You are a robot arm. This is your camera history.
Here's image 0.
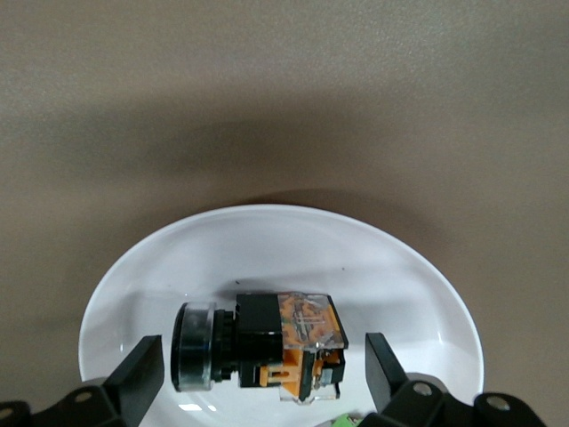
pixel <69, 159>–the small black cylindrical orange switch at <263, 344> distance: 112 mm
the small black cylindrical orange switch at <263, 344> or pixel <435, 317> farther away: Pixel <435, 317>
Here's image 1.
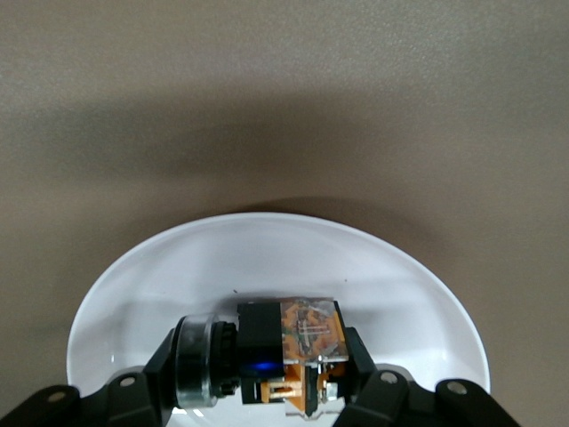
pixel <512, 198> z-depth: 135 mm
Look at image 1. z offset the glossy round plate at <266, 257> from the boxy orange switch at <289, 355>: 22 mm
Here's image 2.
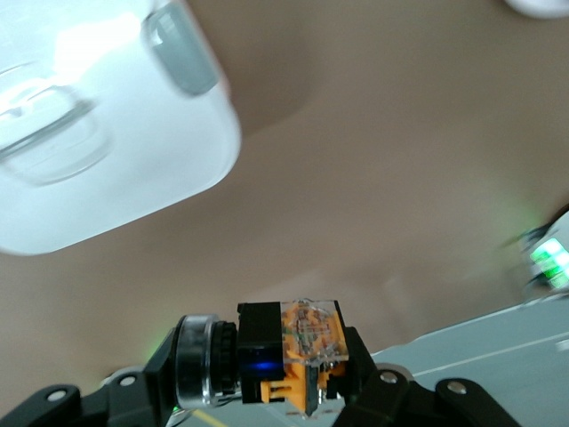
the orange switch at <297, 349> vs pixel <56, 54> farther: Pixel <56, 54>
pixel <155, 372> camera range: 119 mm
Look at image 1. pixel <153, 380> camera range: 118 mm
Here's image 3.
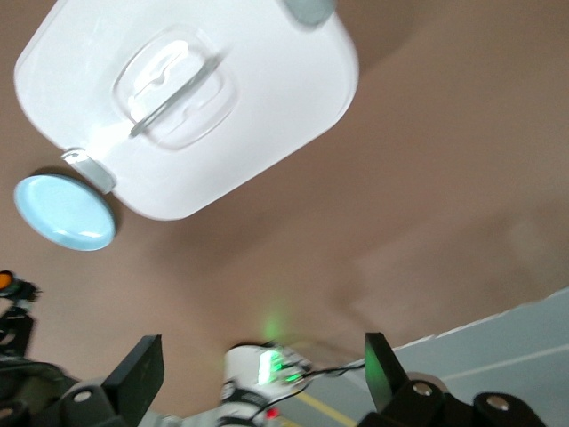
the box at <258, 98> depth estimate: 342 mm
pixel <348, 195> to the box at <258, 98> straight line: 293 mm
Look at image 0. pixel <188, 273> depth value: 157 mm
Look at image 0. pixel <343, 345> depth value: 131 mm
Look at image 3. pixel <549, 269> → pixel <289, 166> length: 539 mm
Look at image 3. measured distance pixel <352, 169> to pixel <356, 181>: 25 mm
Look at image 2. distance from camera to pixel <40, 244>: 396 mm
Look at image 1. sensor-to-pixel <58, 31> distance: 123 mm
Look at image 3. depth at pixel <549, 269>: 652 mm
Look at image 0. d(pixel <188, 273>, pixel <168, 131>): 63 mm
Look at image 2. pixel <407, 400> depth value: 105 mm
